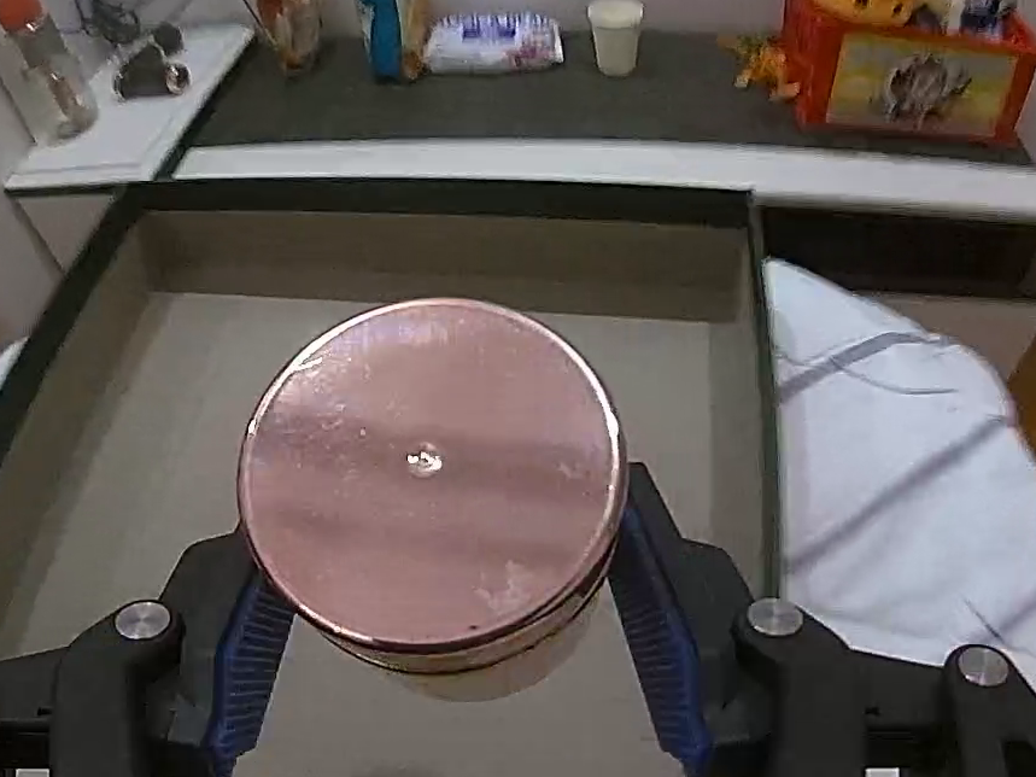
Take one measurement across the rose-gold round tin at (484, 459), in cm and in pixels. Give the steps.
Physical span ≈ 4.8 cm
Edge pixels: (264, 570), (608, 398)
Apparent span = √((608 − 264)² + (570 − 398)²) = 385 px
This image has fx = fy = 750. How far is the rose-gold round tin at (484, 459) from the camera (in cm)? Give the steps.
Distance from the camera = focal length × physical span ÷ apparent span = 750 × 4.8 ÷ 385 = 9.4 cm
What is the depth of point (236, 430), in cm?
29.3
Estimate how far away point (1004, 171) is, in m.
0.76
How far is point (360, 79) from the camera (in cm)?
105.4
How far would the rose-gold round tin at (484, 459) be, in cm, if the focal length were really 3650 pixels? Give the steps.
Distance from the camera = focal length × physical span ÷ apparent span = 3650 × 4.8 ÷ 385 = 45.5 cm
